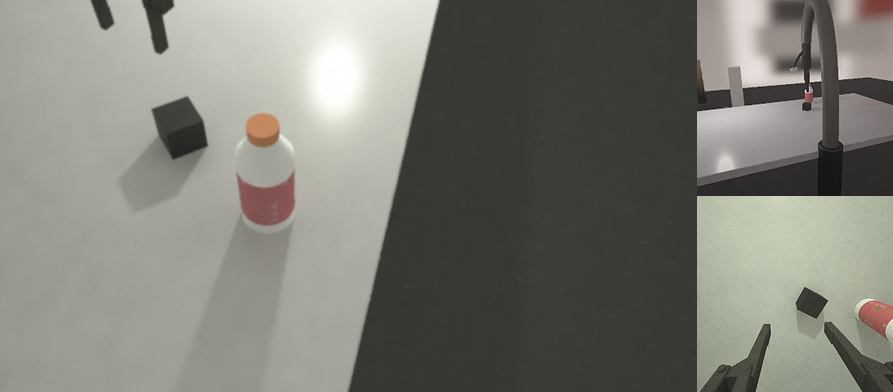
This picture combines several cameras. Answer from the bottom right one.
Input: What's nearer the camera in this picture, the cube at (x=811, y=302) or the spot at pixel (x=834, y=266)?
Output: The cube at (x=811, y=302)
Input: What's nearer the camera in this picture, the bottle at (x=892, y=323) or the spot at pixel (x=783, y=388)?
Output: The bottle at (x=892, y=323)
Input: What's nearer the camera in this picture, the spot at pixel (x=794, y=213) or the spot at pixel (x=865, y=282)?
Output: The spot at pixel (x=794, y=213)
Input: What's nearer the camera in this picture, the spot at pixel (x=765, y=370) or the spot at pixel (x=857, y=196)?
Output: The spot at pixel (x=857, y=196)
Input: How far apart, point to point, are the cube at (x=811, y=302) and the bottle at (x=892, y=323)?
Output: Roughly 12.6 cm
